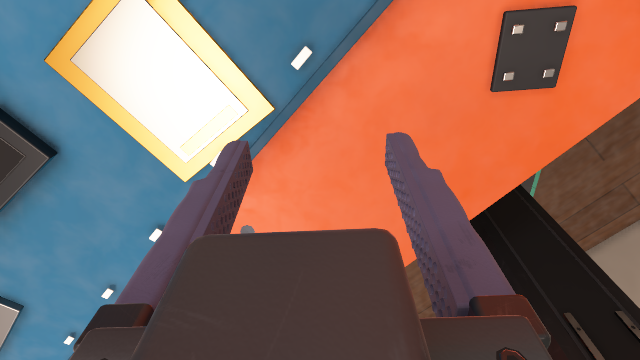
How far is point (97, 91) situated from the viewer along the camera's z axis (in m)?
0.313

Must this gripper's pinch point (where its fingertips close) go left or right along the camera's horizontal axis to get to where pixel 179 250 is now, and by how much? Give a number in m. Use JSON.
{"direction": "left", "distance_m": 0.039}

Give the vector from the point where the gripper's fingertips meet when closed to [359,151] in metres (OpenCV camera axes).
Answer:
(0.043, -0.017, 0.197)

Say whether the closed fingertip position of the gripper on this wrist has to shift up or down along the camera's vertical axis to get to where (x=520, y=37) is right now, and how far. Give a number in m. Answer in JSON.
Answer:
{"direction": "up", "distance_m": 0.112}

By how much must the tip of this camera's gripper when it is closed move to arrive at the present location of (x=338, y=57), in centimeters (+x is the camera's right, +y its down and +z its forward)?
(1.7, -9.2, 12.8)

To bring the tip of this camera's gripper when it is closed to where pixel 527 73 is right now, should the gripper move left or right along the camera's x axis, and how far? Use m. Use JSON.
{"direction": "right", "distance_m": 0.193}

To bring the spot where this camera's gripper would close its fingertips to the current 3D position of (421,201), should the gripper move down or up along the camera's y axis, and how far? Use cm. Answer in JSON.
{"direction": "down", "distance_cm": 2.1}

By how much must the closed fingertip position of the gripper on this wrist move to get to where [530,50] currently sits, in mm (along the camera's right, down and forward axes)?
(190, -102, 139)

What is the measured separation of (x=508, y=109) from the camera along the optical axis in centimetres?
34.1

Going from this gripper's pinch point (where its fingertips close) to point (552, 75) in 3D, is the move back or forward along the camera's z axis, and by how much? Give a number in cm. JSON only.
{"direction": "forward", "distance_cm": 14.7}

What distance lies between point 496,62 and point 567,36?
0.197ft

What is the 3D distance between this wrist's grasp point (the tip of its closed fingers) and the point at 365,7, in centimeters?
17.3

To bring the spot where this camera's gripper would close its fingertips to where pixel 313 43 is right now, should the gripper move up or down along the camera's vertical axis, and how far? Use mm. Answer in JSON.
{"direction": "up", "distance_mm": 103}

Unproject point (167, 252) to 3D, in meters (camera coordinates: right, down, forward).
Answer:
(-0.043, 0.020, 0.096)

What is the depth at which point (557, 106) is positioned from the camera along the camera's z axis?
33.9 cm

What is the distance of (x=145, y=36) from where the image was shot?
287 mm

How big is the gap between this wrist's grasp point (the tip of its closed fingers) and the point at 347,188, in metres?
0.225

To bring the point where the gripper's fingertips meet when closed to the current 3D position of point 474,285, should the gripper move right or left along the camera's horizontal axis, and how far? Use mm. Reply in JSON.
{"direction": "right", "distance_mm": 37}

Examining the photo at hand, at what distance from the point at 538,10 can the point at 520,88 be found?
6.6 cm

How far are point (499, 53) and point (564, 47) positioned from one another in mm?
56
